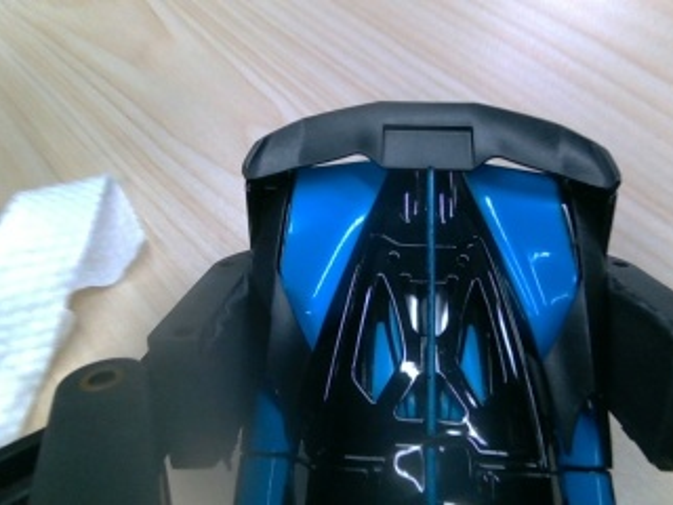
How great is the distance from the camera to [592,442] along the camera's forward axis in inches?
2.65

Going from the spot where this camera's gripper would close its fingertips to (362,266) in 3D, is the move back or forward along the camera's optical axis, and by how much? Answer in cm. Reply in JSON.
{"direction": "back", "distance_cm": 3.3}

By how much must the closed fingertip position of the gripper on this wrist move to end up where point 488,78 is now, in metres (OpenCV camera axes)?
(0.038, -0.070, 0.052)

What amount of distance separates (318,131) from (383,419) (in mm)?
50

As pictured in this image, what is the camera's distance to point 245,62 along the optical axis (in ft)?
0.60

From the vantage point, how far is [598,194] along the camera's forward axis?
7.6 centimetres

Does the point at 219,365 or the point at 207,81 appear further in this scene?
the point at 207,81

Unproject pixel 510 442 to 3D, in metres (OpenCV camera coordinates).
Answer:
(0.027, 0.030, 0.069)

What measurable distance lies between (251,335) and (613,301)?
6.3 cm

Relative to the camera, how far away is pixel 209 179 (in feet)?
0.51

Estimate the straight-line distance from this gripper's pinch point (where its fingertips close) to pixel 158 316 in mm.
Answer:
73

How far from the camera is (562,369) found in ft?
0.23

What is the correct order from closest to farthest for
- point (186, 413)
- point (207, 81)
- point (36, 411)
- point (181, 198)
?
point (186, 413), point (36, 411), point (181, 198), point (207, 81)

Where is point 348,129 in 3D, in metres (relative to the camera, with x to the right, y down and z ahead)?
(0.002, -0.022, 0.080)

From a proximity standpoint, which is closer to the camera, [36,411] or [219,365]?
[219,365]

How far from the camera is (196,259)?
0.14 meters

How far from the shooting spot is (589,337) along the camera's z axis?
71mm

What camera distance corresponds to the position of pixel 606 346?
0.07 metres

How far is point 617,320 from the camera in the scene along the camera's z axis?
0.07 metres

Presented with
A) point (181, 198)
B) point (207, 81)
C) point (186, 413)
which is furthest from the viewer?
point (207, 81)

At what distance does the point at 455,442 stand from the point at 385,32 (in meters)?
0.16

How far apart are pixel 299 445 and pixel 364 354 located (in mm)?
18

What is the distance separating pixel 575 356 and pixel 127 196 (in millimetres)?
142

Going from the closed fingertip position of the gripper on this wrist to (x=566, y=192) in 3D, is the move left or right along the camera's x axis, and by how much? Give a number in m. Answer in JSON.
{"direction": "right", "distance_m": 0.021}

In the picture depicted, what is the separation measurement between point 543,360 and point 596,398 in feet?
0.03

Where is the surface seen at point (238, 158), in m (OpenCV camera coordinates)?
(-0.033, -0.032, 0.159)

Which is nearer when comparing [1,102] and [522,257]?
[522,257]
